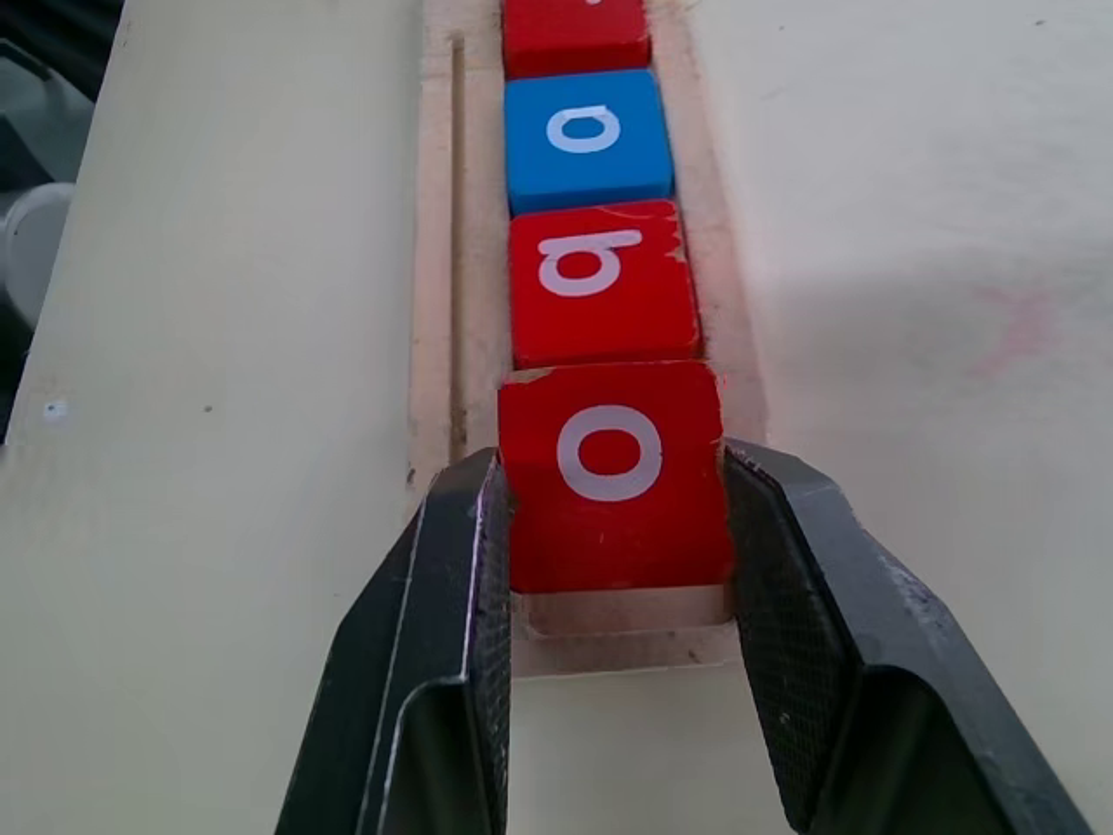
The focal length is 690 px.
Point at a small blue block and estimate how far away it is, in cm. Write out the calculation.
Location: (585, 134)
Edge pixels: (507, 148), (664, 130)
Span in the image = sqrt((664 - 507)**2 + (148 - 130)**2) = 158 px
Real span ~ 3.1 cm
Depth = focal length * real span / span in the image = 690 * 3.1 / 158 = 13.5 cm
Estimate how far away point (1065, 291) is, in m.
0.124
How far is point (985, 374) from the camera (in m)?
0.119
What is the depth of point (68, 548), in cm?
12.1
